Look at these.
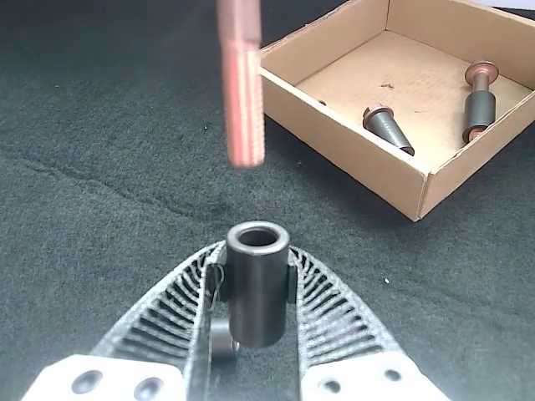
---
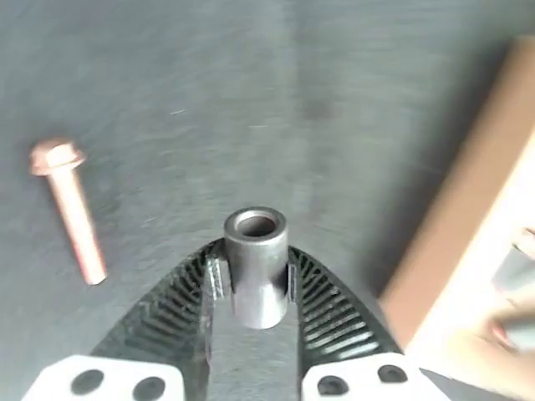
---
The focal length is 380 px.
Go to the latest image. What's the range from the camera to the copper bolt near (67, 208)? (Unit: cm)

I'd say 18.1 cm.

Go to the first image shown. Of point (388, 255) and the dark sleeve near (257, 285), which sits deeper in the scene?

Point (388, 255).

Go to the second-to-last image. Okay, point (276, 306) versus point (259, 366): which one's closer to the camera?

point (276, 306)

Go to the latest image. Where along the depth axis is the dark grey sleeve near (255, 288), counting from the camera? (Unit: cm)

Close to 12.0 cm.

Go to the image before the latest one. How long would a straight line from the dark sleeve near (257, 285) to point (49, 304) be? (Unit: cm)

About 15.7 cm.

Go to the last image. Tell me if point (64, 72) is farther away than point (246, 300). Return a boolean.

True

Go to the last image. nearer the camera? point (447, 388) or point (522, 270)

Point (522, 270) is the nearer one.

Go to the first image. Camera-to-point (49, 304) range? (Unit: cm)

Roughly 21.2 cm from the viewpoint.

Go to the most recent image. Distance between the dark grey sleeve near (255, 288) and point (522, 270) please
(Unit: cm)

Looks like 17.8 cm.

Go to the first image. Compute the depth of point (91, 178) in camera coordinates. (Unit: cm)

About 27.7 cm from the camera.

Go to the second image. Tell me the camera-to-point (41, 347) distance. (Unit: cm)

It's 21.9 cm away.

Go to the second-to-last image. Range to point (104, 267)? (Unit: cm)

It's roughly 22.4 cm from the lens.

